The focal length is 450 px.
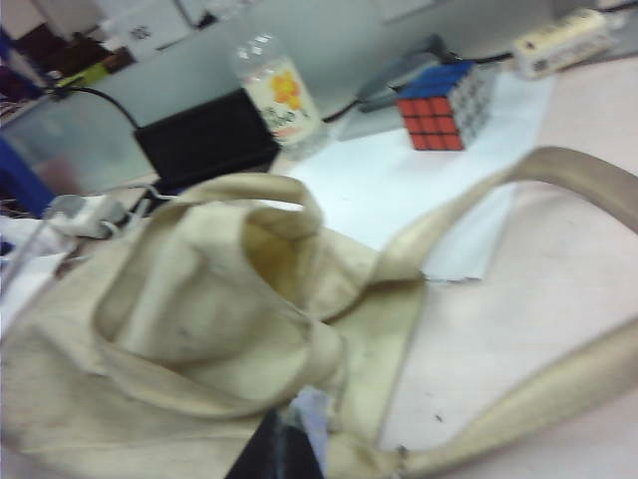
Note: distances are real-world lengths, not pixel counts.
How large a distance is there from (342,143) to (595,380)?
15.98 inches

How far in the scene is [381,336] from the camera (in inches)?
11.70

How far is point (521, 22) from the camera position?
50.9cm

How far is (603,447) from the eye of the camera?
0.202m

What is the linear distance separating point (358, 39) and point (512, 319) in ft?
1.406

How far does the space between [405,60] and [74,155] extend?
64.4cm

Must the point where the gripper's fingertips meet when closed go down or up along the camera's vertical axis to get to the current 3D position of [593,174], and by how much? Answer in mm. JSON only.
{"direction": "up", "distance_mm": 80}

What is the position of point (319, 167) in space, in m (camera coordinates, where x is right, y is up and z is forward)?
(-0.006, 0.084, 0.538)

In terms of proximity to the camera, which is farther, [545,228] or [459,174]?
[459,174]

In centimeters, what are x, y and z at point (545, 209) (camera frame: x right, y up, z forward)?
(15.8, 2.1, 32.6)

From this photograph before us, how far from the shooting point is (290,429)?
0.088 m

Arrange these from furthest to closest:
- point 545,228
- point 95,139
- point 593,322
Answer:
point 95,139 > point 545,228 > point 593,322

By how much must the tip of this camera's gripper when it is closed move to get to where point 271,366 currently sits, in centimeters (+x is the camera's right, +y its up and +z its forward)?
(-2.7, -5.1, 21.5)

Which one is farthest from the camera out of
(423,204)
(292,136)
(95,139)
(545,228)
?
(95,139)

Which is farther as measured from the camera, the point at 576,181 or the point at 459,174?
the point at 459,174

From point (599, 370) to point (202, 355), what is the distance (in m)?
0.233

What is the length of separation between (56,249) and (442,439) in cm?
62.5

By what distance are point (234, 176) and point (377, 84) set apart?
31.1 cm

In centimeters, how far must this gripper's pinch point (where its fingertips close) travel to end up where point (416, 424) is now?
17.6

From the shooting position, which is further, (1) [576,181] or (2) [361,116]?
(2) [361,116]

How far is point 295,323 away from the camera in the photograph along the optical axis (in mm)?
291

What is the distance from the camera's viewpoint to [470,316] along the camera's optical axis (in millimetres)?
285

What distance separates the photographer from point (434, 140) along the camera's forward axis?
440 mm

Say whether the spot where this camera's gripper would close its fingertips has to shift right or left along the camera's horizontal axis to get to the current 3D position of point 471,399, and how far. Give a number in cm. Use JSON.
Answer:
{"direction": "right", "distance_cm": 8.8}

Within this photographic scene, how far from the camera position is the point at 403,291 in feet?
1.042

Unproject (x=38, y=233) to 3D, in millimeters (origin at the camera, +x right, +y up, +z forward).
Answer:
(-417, 7, 664)

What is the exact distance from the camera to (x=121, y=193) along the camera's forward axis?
805mm
